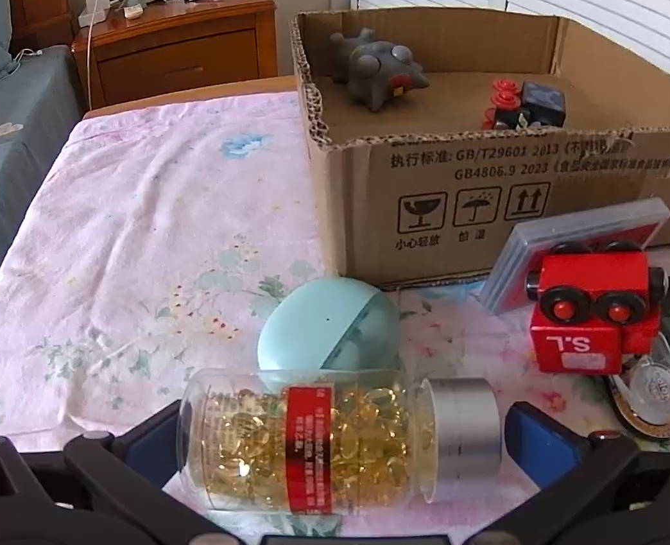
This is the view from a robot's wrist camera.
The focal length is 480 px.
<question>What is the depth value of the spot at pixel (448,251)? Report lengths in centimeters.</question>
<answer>20.6 cm</answer>
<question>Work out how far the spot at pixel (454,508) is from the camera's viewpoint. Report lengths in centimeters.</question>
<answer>14.4 cm</answer>
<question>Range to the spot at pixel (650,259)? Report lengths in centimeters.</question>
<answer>22.6 cm</answer>
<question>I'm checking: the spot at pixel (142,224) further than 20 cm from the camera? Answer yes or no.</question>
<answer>Yes</answer>
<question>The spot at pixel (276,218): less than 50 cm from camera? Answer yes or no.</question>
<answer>Yes</answer>
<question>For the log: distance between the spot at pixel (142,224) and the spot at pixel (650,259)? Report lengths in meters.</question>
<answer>0.291 m</answer>
